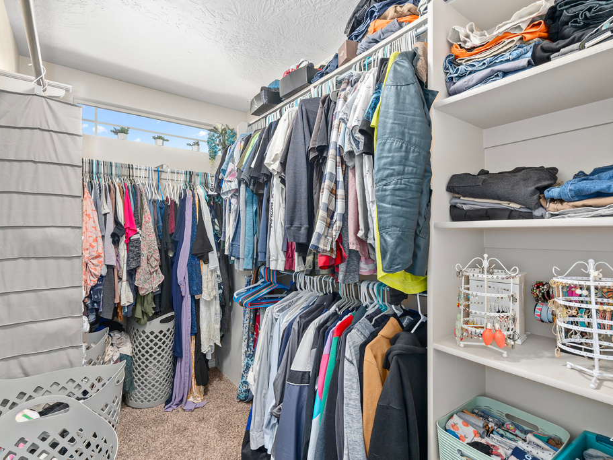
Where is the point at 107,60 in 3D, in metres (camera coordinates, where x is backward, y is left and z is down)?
(-2.41, 1.54, -1.31)

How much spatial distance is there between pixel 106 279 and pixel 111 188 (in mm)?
651

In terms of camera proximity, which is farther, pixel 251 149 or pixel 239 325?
pixel 239 325

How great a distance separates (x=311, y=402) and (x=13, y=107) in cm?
166

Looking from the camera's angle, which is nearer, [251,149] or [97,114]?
[251,149]

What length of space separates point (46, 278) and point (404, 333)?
4.61ft

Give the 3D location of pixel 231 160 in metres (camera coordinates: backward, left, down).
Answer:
(-2.15, 0.52, -0.47)

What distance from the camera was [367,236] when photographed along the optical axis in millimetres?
1182

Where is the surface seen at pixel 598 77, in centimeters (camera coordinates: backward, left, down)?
(-90, -80, -42)

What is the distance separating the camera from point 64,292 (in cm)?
127

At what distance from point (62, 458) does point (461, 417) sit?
50.2 inches

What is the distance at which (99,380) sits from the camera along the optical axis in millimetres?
1340

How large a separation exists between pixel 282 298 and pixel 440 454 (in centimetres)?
116

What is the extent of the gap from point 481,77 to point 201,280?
2200 millimetres

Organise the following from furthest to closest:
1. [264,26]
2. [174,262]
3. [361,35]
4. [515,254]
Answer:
[174,262], [264,26], [361,35], [515,254]

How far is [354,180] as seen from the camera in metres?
1.23

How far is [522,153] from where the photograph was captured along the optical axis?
1.21 meters

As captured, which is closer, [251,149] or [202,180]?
[251,149]

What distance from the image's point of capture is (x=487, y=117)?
1200 millimetres

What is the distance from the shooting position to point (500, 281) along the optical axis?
3.50 feet

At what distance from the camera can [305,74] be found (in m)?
1.78

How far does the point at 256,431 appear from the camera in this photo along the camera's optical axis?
1.63 m

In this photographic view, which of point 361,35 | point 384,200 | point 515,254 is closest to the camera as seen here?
point 384,200
